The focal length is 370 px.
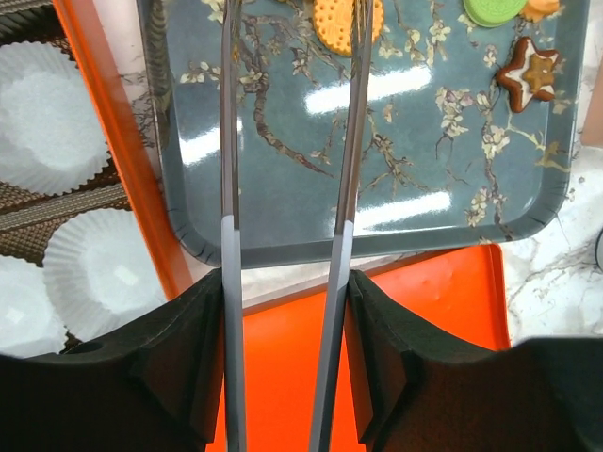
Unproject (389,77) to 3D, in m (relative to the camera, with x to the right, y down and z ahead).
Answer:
(0.061, -0.109, 0.263)

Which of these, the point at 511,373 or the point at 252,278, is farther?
the point at 252,278

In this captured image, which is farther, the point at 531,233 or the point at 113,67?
the point at 531,233

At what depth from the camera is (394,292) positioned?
0.308 meters

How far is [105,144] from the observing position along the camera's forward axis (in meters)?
0.241

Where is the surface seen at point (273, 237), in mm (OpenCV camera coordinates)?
(-23, 5, 278)

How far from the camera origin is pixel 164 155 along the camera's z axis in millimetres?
241

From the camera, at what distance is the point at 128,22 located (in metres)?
0.234

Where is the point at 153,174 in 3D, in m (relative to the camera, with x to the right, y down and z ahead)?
(-0.104, -0.038, 0.251)

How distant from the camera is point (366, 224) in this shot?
0.287m

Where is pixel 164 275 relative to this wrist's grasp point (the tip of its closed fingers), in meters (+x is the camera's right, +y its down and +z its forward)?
(-0.077, 0.008, 0.071)

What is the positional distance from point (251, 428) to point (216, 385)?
23.1cm

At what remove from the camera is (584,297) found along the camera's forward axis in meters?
0.343

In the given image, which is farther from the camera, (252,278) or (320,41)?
(252,278)

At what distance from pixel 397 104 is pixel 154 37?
0.168 m

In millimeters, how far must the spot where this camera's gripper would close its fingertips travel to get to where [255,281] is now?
143

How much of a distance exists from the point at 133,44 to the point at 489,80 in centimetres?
25.3

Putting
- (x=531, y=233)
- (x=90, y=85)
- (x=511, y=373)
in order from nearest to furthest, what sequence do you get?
1. (x=511, y=373)
2. (x=90, y=85)
3. (x=531, y=233)

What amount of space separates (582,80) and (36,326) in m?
0.458

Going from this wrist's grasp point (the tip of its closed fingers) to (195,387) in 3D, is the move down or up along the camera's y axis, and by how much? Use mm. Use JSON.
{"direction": "down", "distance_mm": 23}

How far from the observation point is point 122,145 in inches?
8.11

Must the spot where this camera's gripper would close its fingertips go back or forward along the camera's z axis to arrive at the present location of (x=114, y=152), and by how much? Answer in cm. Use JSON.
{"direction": "forward", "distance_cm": 4.6}

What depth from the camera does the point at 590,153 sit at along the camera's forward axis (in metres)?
0.309

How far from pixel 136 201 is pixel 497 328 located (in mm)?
312

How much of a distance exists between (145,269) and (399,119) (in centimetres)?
21.6

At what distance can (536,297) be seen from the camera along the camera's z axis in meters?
0.334

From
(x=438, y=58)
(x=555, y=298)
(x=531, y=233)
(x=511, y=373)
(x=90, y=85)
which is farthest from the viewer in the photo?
(x=555, y=298)
